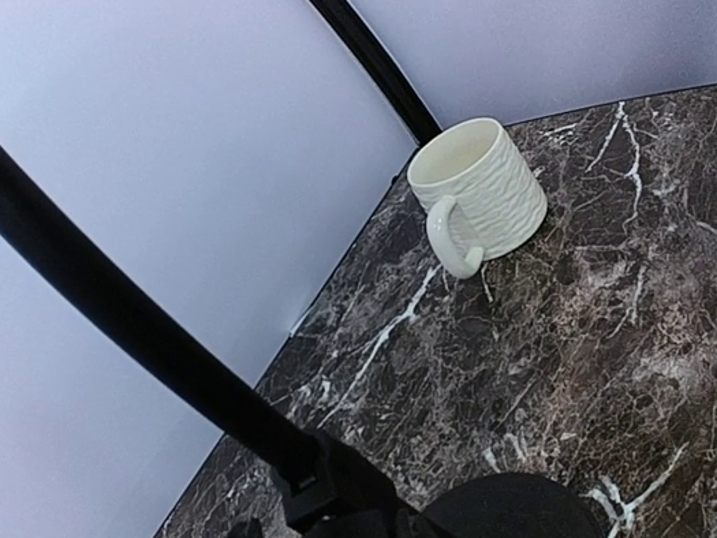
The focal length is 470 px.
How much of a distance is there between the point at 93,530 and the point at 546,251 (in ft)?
1.647

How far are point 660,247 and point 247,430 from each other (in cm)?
30.1

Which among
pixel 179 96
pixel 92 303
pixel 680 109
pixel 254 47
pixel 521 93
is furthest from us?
pixel 521 93

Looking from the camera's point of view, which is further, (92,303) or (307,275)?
(307,275)

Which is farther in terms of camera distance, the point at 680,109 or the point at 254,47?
the point at 254,47

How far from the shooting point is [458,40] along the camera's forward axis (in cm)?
55.1

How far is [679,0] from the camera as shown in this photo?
35.5 centimetres

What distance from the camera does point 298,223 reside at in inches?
21.78

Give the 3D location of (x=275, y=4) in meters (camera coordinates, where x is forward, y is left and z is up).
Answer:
(0.540, 0.102, 0.346)

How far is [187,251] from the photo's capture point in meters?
0.464

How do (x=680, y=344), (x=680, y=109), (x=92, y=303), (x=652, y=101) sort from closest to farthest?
1. (x=92, y=303)
2. (x=680, y=344)
3. (x=680, y=109)
4. (x=652, y=101)

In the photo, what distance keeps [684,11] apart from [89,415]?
73.3 centimetres

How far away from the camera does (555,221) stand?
0.367 meters

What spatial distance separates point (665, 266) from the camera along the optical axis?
0.268 m

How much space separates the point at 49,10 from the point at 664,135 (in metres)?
0.605

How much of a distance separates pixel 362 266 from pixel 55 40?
1.352 ft

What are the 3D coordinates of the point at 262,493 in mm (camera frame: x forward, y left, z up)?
(349, 76, -184)

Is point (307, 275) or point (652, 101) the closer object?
point (652, 101)

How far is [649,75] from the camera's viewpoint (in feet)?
1.445

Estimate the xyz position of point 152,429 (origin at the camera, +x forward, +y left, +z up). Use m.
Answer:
(0.426, 0.209, -0.163)

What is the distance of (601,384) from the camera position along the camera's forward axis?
24.6cm

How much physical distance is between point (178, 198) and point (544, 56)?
0.458 m

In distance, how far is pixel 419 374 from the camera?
13.62 inches
